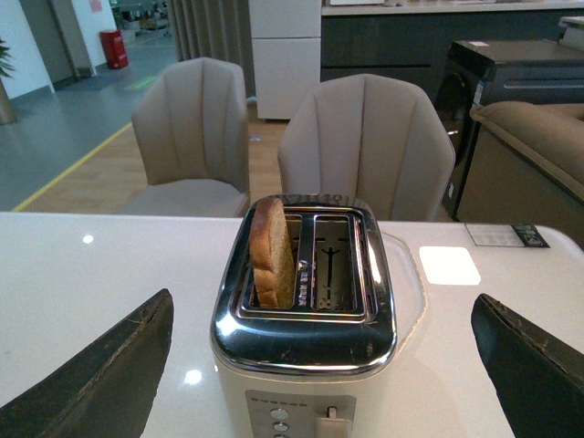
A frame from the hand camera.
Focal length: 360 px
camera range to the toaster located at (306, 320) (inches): 11.3
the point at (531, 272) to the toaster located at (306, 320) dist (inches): 20.4
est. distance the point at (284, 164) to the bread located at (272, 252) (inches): 29.4
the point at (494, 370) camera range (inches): 3.6
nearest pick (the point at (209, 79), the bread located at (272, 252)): bread located at (272, 252)
